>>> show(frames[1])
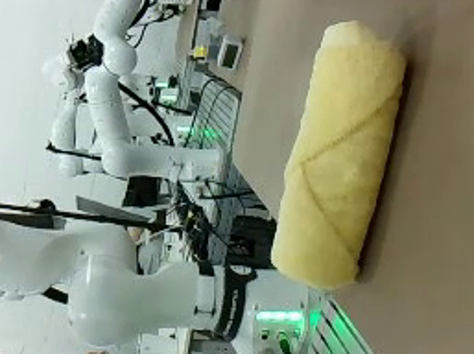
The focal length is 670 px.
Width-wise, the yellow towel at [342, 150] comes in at eight centimetres.
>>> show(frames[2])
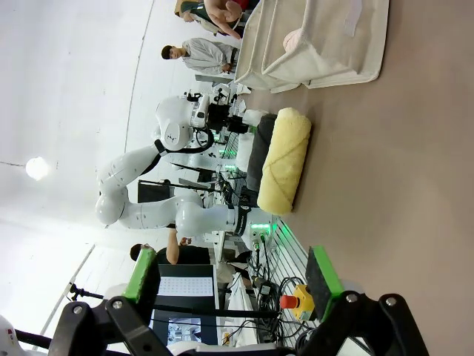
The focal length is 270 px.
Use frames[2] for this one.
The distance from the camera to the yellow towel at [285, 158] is fifty-four centimetres.
